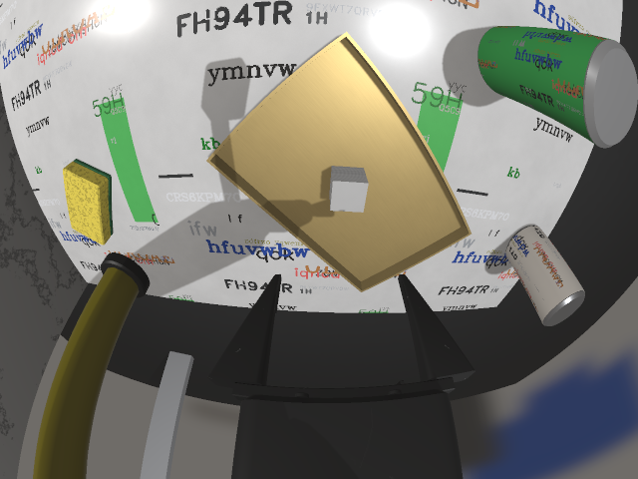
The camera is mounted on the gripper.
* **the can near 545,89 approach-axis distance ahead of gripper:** 3.2 centimetres
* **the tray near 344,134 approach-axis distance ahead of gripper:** 11.6 centimetres
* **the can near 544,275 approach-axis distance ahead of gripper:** 4.5 centimetres
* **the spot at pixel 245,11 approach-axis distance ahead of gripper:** 11.6 centimetres
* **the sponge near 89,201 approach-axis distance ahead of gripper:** 9.3 centimetres
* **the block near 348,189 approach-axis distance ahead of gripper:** 8.9 centimetres
